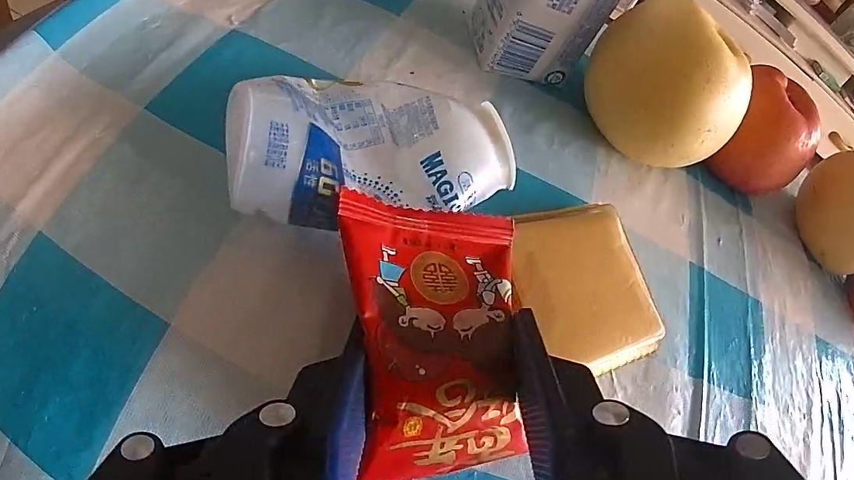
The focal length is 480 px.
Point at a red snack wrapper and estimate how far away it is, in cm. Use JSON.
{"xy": [441, 334], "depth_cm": 10.6}
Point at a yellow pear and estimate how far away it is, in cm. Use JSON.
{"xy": [668, 79], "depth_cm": 17.4}
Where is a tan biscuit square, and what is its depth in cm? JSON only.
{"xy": [583, 288], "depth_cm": 15.1}
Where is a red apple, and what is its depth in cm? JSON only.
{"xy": [770, 132], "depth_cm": 20.2}
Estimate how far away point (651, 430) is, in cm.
7.0
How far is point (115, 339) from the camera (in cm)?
10.0
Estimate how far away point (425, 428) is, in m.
0.099
